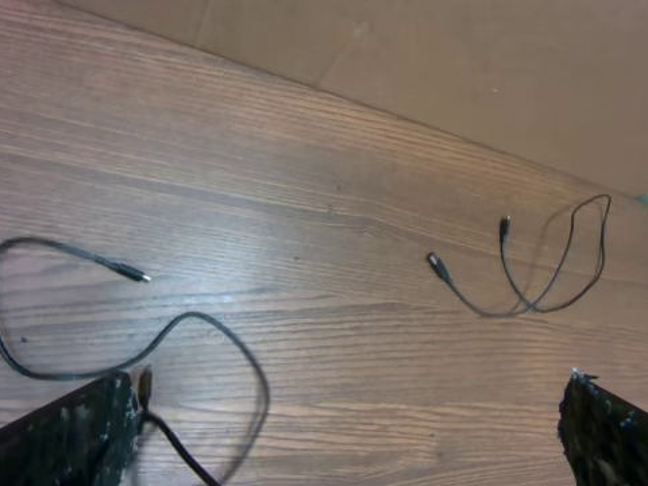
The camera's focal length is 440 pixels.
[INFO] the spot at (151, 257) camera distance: 17.4 inches.
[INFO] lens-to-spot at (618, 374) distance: 27.3 inches.
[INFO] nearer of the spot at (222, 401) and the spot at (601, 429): The spot at (601, 429).
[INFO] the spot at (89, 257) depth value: 16.6 inches.
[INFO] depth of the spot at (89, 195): 17.0 inches.
